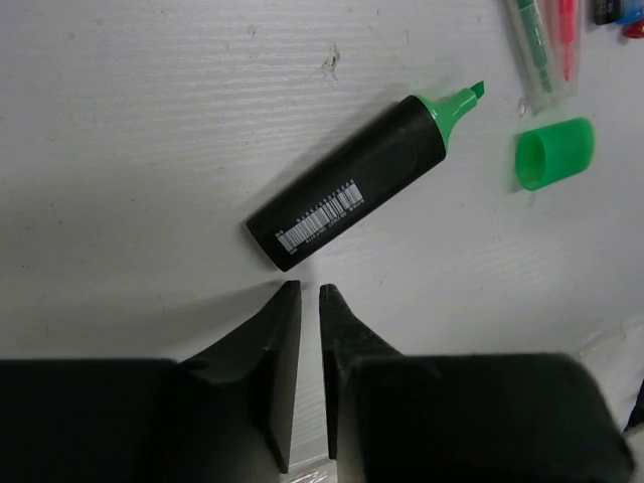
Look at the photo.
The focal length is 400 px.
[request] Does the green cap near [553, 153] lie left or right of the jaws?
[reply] right
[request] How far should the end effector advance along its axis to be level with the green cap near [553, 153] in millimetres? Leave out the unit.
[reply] 52
